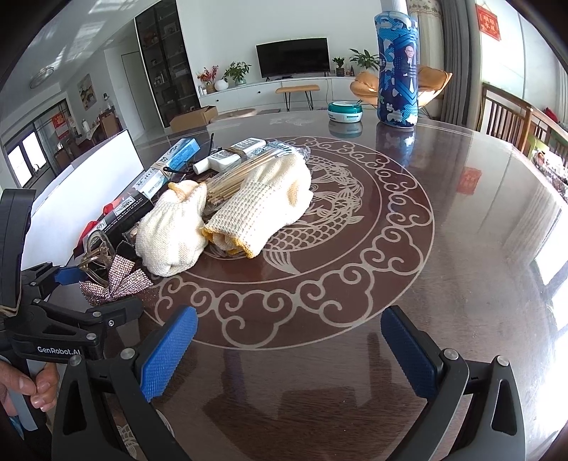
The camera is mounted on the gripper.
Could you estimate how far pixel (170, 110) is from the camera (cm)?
The depth is 267.2 centimeters.
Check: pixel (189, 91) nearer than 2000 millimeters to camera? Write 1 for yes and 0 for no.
0
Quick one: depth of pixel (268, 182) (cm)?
17.6 centimeters, roughly.
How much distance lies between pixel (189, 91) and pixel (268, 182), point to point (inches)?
Looks like 137.6 inches.
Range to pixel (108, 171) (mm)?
The depth is 281 millimeters.
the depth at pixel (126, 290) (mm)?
Estimated at 144 millimeters.
